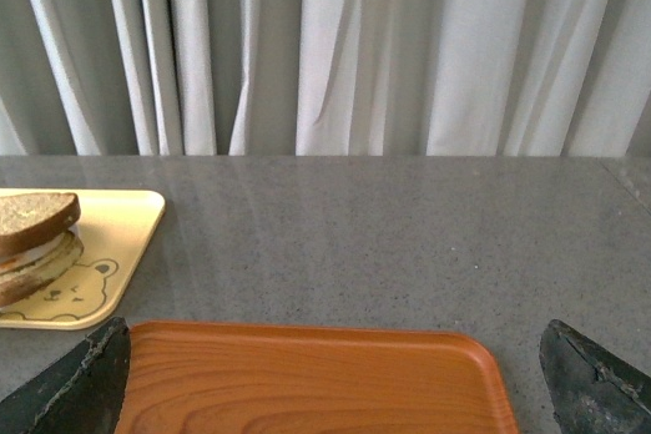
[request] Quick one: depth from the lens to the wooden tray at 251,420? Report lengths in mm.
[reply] Around 350 millimetres
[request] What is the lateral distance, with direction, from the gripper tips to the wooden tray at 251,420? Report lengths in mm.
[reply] 39 millimetres to the left
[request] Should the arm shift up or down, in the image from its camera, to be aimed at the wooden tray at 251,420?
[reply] Down
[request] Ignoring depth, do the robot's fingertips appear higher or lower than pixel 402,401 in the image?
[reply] Higher
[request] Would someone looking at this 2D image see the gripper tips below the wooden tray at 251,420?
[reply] No
